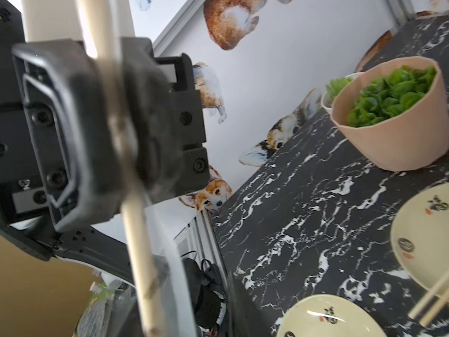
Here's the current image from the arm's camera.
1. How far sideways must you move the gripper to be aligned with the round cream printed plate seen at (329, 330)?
right: 0.182 m
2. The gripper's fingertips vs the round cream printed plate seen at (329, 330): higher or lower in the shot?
higher
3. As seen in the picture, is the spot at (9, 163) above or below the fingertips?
above
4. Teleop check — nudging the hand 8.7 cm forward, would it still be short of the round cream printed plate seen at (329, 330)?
yes
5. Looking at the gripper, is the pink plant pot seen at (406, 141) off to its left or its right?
right
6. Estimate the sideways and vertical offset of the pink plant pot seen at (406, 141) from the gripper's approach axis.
right: 0.291 m, down: 0.041 m
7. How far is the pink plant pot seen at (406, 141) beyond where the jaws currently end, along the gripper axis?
0.239 m
